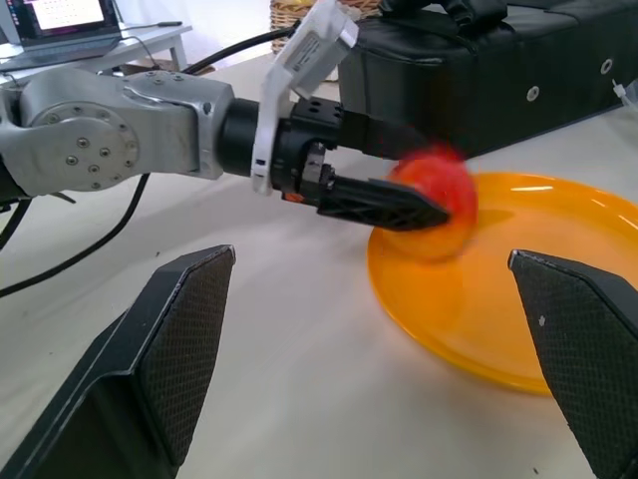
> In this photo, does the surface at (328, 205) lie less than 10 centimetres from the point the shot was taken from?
no
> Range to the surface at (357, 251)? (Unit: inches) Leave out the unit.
11.4
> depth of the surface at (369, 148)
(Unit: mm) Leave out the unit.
283
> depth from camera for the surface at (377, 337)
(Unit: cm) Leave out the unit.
23.2
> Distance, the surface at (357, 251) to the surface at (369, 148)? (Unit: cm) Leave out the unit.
7.5
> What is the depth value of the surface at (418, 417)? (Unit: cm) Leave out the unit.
19.4
